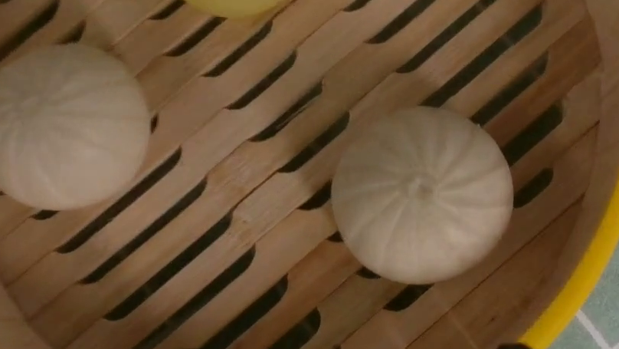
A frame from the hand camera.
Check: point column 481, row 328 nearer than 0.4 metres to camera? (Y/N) Y
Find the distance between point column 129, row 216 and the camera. 237 millimetres
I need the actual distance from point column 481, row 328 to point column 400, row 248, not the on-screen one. 39 millimetres
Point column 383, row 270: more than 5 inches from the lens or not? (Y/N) Y
